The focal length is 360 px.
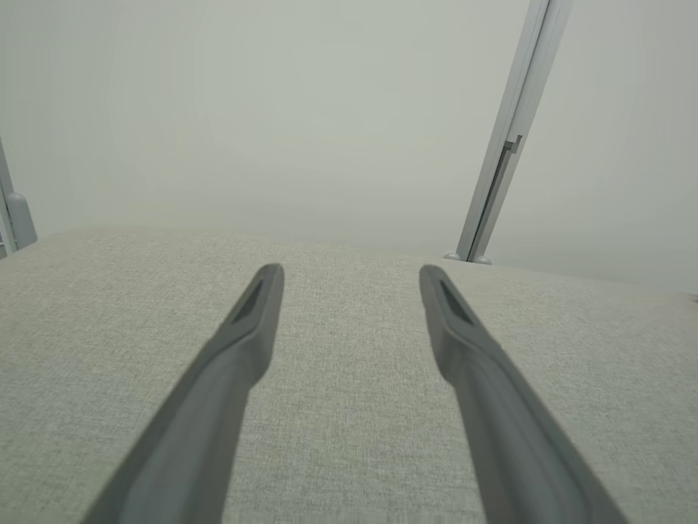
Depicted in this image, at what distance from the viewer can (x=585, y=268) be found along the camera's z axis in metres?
0.787

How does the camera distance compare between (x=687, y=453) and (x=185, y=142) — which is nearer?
(x=687, y=453)

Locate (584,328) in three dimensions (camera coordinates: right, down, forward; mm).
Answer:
(239, 68, 352)

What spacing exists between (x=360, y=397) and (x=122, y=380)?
0.528ft

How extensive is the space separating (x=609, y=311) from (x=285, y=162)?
0.594 meters

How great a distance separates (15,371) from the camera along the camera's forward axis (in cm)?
24.1

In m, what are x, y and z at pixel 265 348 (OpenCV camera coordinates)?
(-0.020, 0.020, 0.085)

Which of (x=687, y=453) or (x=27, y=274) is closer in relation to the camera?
(x=687, y=453)

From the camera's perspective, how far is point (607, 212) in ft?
2.372

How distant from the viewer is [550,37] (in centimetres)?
58.3

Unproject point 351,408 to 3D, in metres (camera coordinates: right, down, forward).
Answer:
(0.002, 0.098, 0.242)

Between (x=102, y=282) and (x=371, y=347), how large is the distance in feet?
0.853

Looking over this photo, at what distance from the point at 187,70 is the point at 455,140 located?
20.36 inches

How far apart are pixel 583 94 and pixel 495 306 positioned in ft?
1.688

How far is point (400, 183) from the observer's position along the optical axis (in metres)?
0.721

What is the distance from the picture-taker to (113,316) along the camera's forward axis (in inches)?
11.68

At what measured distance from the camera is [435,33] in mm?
593

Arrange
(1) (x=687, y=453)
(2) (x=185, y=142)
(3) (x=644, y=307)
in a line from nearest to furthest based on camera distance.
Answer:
1. (1) (x=687, y=453)
2. (3) (x=644, y=307)
3. (2) (x=185, y=142)

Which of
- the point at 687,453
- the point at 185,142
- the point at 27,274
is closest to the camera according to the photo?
the point at 687,453

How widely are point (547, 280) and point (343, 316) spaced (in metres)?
0.295

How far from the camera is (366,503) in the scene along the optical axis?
19.2 cm

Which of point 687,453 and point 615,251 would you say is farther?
point 615,251

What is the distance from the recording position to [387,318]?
0.332 metres
